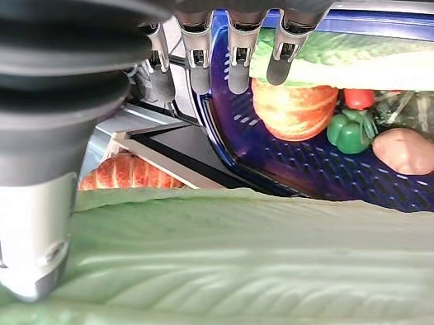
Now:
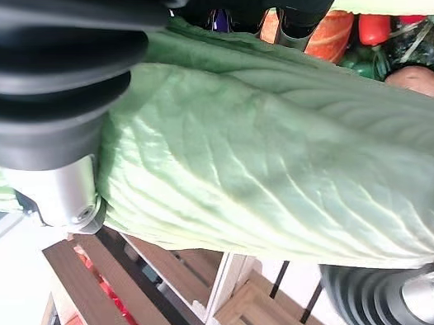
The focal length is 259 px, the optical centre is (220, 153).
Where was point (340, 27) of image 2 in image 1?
[326, 95]
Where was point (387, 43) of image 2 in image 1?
[372, 107]
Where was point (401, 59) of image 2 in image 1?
[387, 121]
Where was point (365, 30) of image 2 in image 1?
[350, 98]
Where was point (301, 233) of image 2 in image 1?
out of view
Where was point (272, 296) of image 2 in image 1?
out of view
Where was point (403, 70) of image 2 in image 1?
[390, 132]
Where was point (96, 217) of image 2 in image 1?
on the gripper
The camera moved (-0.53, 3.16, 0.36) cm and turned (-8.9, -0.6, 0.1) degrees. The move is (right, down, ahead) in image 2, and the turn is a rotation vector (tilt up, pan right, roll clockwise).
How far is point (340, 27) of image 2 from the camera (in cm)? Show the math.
In image 1: (326, 95)
Lens distortion: small
Corrected for the turn = (326, 95) rotated by (8.9, 0.6, -0.1) degrees = (334, 50)
Disparity in y = 50 - 27 = 23 px
Pixels from centre = 50 - 153 = -103 px
Depth = (focal length * move down - pixels from centre * move ahead) / disparity = (259 * 3.16 - (-103) * 0.36) / 23 = (818.44 - (-37.08)) / 23 = 855.52 / 23 = 37.2 cm
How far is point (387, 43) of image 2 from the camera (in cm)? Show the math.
In image 1: (372, 107)
Lens distortion: small
Corrected for the turn = (372, 107) rotated by (8.9, 0.6, -0.1) degrees = (382, 63)
Disparity in y = 63 - 43 = 20 px
Pixels from centre = 63 - 153 = -90 px
Depth = (focal length * move down - pixels from centre * move ahead) / disparity = (259 * 3.16 - (-90) * 0.36) / 20 = (818.44 - (-32.4)) / 20 = 850.84 / 20 = 42.5 cm
